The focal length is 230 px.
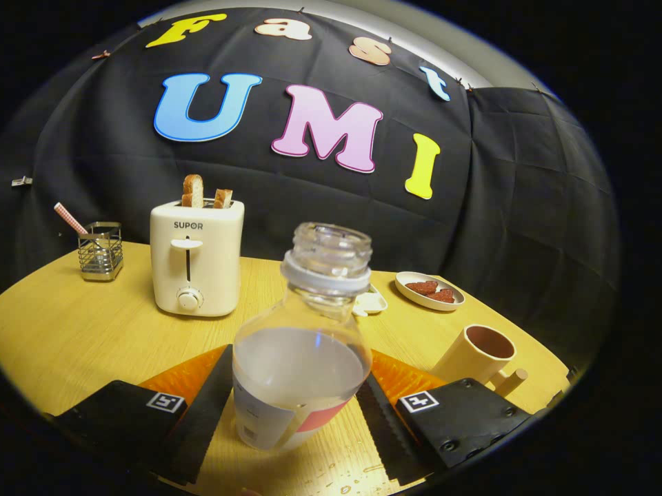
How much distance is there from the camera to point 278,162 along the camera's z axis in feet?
1.914

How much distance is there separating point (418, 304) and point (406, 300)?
3.2 cm

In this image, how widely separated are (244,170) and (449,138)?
3.174 ft

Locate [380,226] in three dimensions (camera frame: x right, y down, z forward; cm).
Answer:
(17.9, -8.9, 79.8)

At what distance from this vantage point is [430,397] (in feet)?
0.219

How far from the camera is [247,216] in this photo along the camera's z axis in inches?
23.21

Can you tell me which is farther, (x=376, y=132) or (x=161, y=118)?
(x=376, y=132)

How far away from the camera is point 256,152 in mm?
549

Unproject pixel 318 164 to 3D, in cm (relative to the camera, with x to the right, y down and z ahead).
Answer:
(-3.1, -28.5, 63.5)

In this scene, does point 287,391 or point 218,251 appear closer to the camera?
point 287,391

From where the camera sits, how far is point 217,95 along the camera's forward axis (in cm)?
44.0

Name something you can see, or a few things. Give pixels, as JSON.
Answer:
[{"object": "counter", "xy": [71, 331]}]

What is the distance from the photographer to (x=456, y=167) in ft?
3.057

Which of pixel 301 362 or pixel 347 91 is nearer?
pixel 301 362

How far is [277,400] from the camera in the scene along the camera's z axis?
2.87 inches

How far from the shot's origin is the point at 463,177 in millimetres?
977

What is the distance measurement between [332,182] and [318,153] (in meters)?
0.114

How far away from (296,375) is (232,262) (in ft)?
0.674
